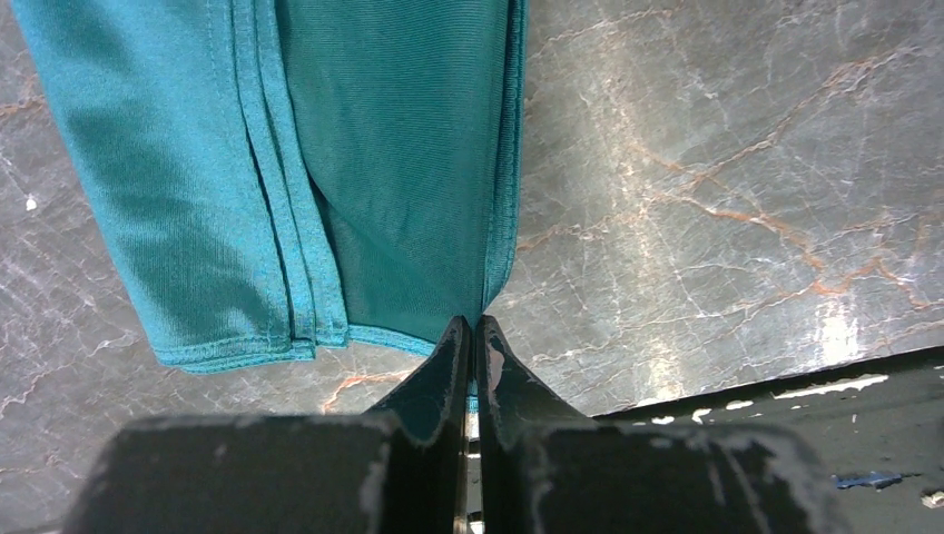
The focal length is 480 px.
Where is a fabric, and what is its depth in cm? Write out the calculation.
Pixel: (289, 130)
Edges: (84, 186), (517, 186)
Size in the image = 517 - 84 = 433 px
Real size ≈ 15.8 cm
Depth = focal length · real size / size in the image = 480 · 15.8 / 433 = 17.5 cm
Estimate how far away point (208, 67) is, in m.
0.16
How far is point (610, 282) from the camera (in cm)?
19.1
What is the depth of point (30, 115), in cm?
16.9
